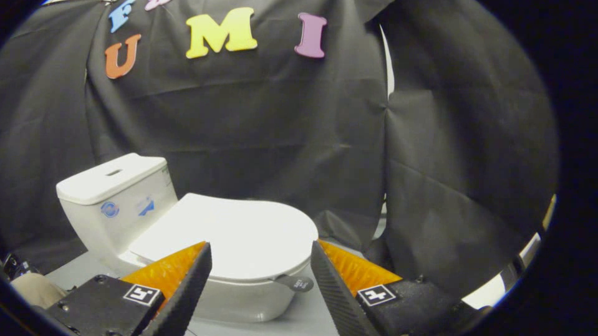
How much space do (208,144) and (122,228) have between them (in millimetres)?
730

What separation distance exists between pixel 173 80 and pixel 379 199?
1.292m

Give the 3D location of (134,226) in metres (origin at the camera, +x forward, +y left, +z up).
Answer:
(0.390, 0.442, -0.192)

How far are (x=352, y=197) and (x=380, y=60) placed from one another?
0.788 m

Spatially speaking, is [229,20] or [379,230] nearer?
[229,20]

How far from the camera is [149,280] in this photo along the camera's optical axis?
69 mm

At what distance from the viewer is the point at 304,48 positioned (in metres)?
0.798

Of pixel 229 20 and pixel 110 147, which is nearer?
pixel 229 20

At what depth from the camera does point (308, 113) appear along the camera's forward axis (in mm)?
970

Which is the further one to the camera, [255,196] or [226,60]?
[255,196]

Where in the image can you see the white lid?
(229,235)

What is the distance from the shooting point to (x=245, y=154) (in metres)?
1.025

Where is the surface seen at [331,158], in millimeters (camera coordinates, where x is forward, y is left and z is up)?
(1028, -168, 54)

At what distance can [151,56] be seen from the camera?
29.35 inches

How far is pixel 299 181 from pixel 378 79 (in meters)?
0.726

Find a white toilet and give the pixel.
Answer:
(241, 303)

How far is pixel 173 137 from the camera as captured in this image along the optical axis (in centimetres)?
95.9

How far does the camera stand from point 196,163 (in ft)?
3.377

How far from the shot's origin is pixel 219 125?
951 millimetres
